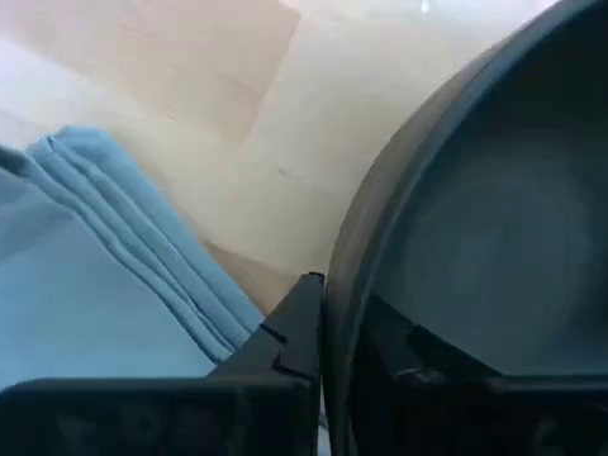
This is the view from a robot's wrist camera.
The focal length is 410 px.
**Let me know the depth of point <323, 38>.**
Around 12.7 centimetres.

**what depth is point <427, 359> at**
Around 6.4 centimetres.

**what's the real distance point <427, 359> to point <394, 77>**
Around 9.8 centimetres.

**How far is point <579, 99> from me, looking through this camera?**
Around 11.0 centimetres.

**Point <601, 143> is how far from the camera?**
Around 11.8 centimetres.

